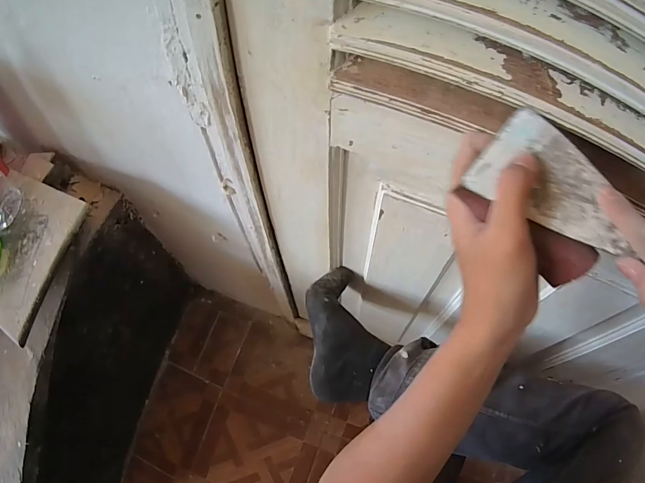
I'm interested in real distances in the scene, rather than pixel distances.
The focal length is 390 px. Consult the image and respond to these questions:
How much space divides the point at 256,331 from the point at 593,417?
86.5 centimetres

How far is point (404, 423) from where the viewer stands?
0.25m

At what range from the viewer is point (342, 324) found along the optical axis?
1.770 feet

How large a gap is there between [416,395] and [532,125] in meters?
0.20

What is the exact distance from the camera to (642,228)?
0.16m

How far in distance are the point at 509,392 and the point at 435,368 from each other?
0.909 ft

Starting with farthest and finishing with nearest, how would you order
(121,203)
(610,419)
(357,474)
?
(121,203), (610,419), (357,474)

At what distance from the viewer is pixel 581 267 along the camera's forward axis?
0.20 m

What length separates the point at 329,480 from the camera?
286mm

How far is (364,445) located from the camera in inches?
10.88

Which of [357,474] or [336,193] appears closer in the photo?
[357,474]

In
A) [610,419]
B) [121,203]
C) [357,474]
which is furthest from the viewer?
[121,203]

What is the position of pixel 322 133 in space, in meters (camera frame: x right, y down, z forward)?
(-0.003, -0.098, 0.346)

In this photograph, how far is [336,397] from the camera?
0.49m

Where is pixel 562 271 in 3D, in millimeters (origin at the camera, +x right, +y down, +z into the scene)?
(150, 17, 211)

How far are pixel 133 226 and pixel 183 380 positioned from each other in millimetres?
479

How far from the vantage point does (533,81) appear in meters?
0.21

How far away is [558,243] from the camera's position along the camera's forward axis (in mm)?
201

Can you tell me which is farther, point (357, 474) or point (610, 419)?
point (610, 419)

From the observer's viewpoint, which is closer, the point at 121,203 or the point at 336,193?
the point at 336,193

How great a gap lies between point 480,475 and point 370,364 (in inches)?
24.77

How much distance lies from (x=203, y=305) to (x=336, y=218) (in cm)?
72.1

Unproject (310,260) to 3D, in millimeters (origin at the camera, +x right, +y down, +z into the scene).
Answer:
(-19, 30, 613)
